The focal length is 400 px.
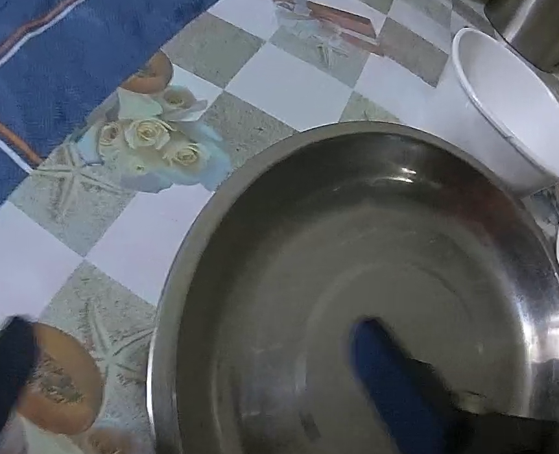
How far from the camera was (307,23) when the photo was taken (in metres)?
0.273

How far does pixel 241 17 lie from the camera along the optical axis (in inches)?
10.01

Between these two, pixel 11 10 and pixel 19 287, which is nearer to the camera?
pixel 19 287

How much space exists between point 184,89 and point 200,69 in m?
0.020

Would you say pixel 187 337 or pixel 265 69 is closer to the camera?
pixel 187 337

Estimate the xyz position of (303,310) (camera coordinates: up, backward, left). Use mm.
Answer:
(-37, -176, -12)

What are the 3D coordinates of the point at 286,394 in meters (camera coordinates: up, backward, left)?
(-0.070, -0.157, -0.005)

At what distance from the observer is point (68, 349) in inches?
5.38

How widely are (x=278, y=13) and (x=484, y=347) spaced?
263 millimetres

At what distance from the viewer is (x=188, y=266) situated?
13.4 cm

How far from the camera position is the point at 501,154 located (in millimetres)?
198

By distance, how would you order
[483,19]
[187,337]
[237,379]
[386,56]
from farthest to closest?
[483,19] > [386,56] > [237,379] > [187,337]

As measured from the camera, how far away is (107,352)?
0.465ft

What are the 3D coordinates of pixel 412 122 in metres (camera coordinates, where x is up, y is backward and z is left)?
(0.069, -0.257, -0.094)

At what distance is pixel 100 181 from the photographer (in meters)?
0.172

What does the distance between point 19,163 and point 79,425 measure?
0.127 metres

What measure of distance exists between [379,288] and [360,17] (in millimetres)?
233

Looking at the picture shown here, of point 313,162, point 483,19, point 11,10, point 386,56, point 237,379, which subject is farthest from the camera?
point 483,19

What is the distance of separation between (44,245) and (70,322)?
0.123 feet

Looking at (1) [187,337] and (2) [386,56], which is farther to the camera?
(2) [386,56]

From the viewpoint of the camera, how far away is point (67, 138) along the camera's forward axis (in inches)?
6.93

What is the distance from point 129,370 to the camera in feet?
0.465

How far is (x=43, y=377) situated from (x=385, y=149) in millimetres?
190
